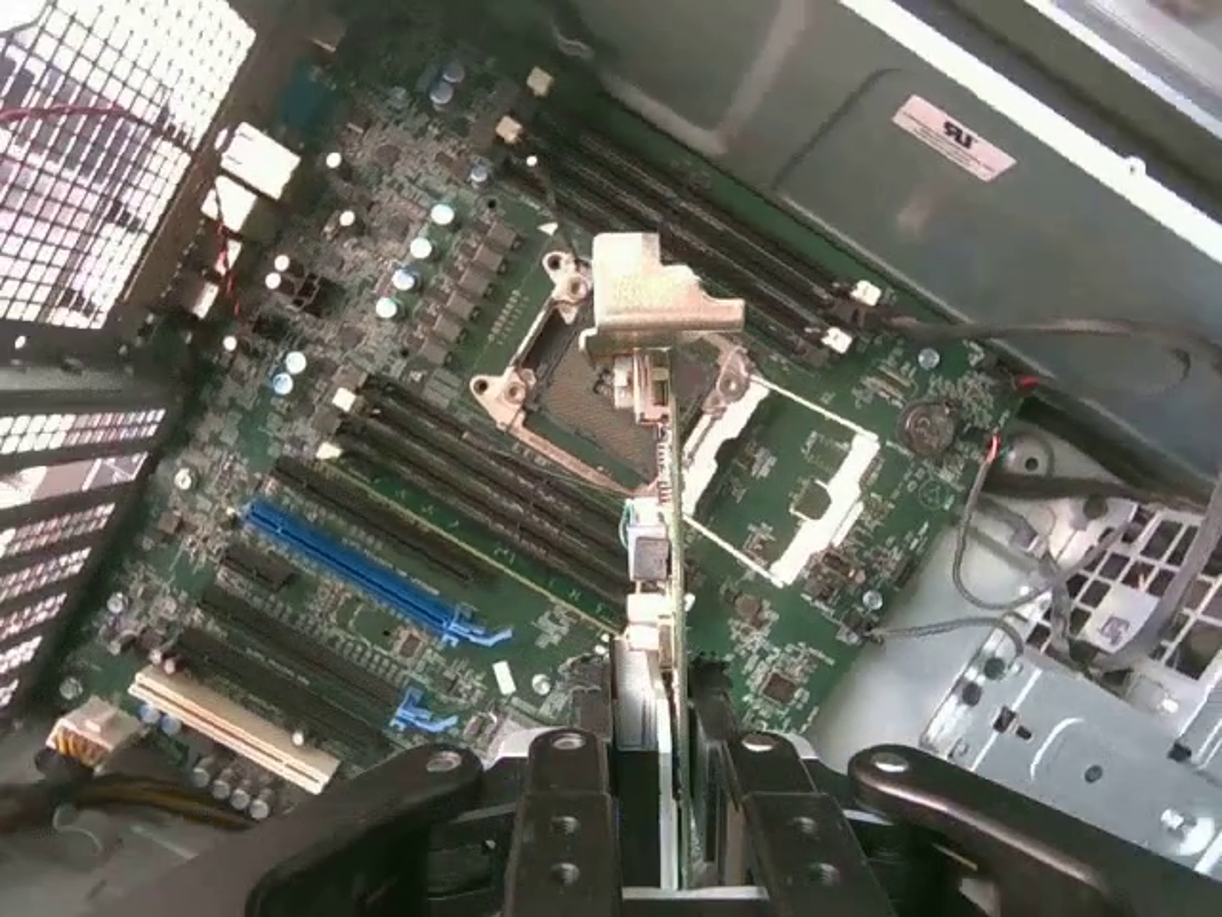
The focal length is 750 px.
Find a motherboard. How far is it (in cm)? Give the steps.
Position in the image: (379, 558)
Endpoints: (200, 322), (832, 689)
Span in pixels = √((832 − 200)² + (689 − 322)²) = 731 px
Physical span ≈ 29.2 cm
Distance = focal length × physical span ÷ span in pixels = 750 × 29.2 ÷ 731 = 30.0 cm
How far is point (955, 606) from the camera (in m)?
0.322
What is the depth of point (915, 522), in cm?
30.8
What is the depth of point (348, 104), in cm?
28.3
